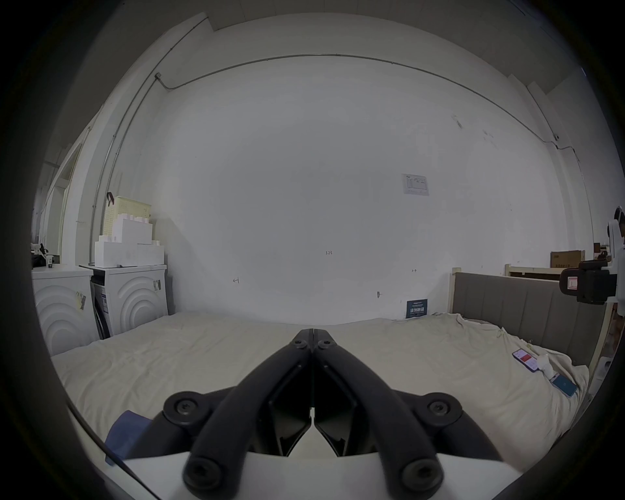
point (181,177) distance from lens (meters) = 1.275
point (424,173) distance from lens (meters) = 1.194
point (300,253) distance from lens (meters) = 1.205
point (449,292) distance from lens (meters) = 1.116
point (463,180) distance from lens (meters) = 1.177
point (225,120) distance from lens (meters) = 1.282
